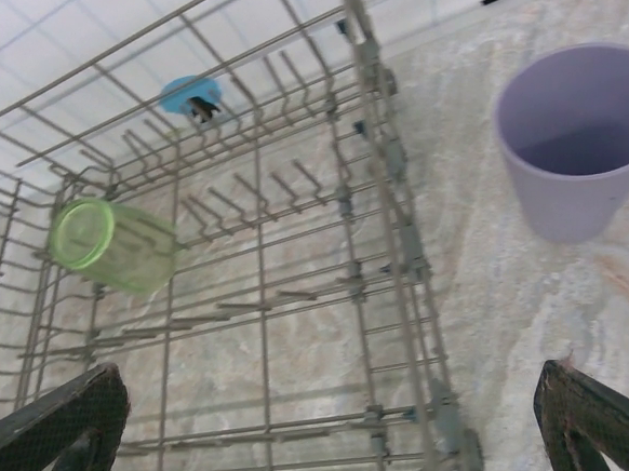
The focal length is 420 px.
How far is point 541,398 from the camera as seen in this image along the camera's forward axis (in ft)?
0.30

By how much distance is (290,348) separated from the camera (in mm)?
384

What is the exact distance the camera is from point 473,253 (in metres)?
0.34

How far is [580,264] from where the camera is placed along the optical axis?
306 mm

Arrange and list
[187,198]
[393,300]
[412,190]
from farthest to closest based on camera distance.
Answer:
[187,198] → [412,190] → [393,300]

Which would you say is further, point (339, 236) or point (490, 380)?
point (339, 236)

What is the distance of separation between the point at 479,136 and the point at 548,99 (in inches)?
4.85

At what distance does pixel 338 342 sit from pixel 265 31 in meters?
0.35

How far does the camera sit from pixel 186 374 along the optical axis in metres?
0.42

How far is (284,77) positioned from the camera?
527 millimetres

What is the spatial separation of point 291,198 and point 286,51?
0.607 feet

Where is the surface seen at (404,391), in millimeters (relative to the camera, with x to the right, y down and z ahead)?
(70, 121, 328)

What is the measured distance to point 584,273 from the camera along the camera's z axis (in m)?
0.30

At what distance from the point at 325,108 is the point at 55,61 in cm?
33.4

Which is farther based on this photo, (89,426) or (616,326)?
(616,326)

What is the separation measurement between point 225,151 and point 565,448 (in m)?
0.49

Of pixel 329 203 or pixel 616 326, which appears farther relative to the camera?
pixel 329 203

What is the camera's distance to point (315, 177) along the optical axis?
0.45m

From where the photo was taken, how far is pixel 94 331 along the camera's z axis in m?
0.50

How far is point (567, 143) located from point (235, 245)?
12.62 inches

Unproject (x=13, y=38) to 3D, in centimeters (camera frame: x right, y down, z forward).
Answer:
(-33.1, -21.7, 46.3)

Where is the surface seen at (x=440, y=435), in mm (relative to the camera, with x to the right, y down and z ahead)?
(71, 112, 236)

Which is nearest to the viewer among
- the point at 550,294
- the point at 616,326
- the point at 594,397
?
the point at 594,397
